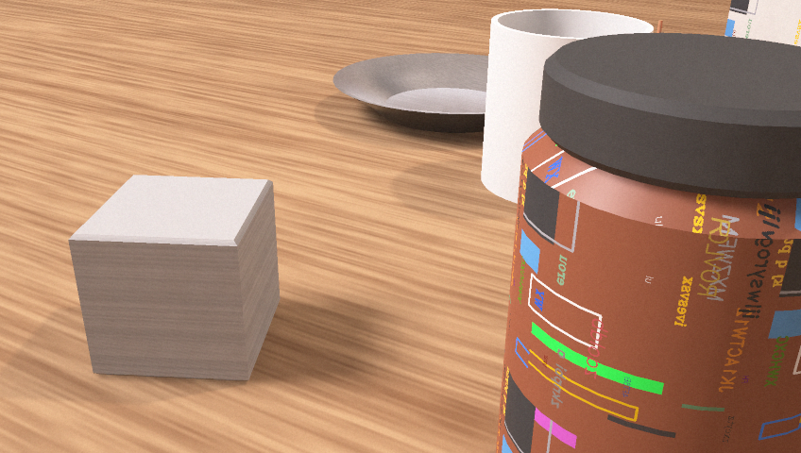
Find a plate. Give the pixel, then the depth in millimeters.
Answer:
(422, 90), 553 millimeters

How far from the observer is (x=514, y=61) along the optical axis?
1.172 ft

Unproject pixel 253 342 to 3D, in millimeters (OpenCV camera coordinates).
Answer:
(-48, 38, 251)

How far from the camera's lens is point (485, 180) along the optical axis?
399mm

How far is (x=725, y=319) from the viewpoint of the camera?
0.131 meters

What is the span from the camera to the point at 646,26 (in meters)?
0.368

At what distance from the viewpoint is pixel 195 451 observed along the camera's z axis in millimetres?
218

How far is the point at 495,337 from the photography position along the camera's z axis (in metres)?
0.273

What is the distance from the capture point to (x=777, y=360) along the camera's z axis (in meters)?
0.135

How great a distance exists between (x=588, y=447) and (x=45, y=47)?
658 millimetres

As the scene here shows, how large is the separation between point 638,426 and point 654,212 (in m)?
0.043

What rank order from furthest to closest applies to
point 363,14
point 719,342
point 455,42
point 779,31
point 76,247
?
point 363,14 → point 455,42 → point 779,31 → point 76,247 → point 719,342

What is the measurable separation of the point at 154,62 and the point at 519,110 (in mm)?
379

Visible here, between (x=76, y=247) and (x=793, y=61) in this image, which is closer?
(x=793, y=61)

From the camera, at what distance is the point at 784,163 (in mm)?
122

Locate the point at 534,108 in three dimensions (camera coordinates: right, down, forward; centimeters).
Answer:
(6.2, -5.5, 35.8)

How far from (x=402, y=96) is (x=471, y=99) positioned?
48mm

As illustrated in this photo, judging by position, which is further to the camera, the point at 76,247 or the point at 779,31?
the point at 779,31
